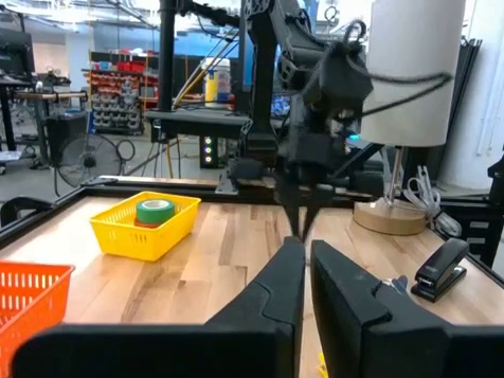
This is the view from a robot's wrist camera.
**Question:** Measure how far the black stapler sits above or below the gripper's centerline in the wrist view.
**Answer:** Down by 0.185 meters

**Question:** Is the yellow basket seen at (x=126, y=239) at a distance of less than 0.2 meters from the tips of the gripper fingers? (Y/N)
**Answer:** N

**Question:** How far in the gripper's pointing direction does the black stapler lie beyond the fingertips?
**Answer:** Approximately 0.268 meters

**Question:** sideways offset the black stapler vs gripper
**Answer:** Right by 0.191 meters

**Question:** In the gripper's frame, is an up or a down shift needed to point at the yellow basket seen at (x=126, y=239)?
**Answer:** Down

